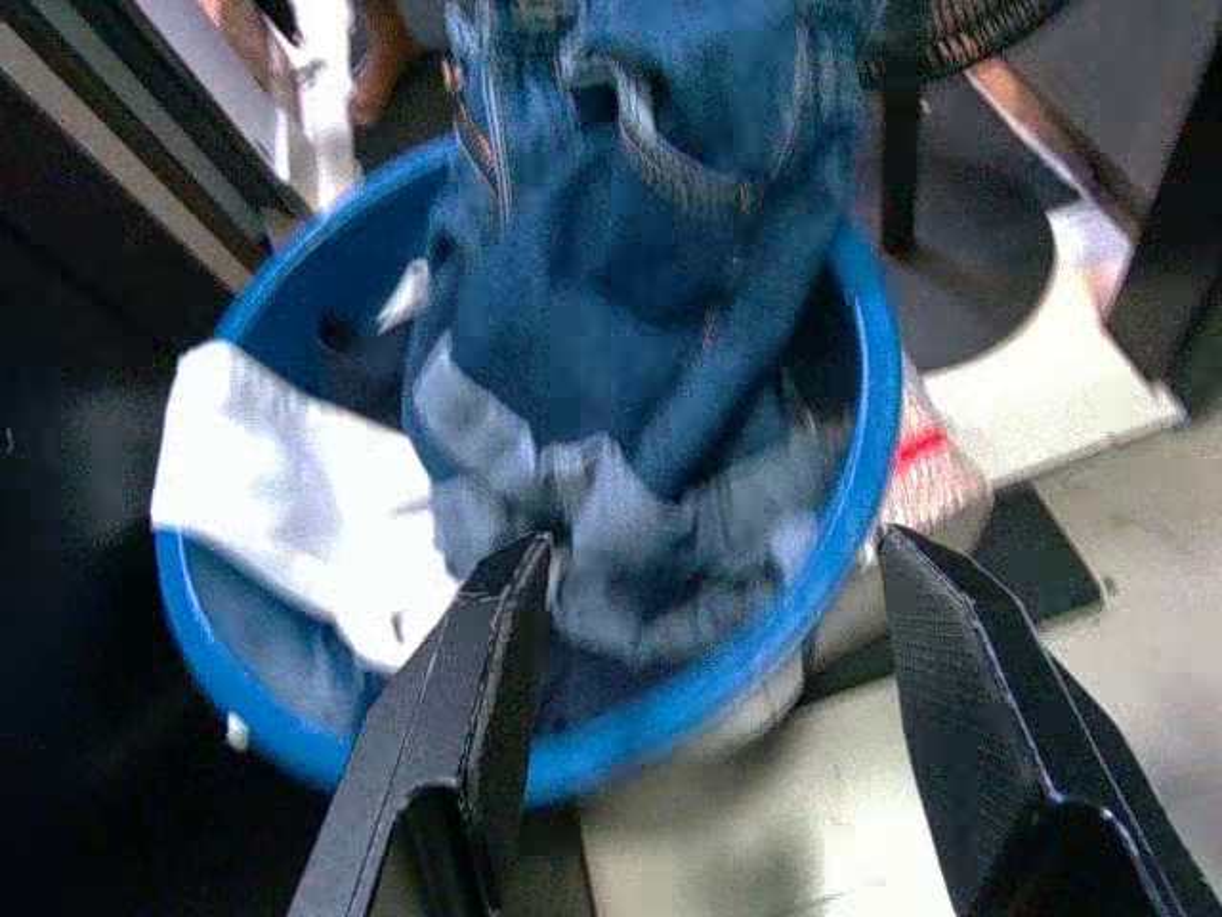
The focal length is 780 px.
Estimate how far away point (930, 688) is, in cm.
9.4
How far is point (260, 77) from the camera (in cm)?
114.0
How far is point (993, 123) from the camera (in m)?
0.921
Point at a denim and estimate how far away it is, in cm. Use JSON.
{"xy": [638, 211], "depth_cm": 27.1}
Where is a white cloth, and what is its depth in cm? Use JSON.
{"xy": [281, 478], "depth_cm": 36.2}
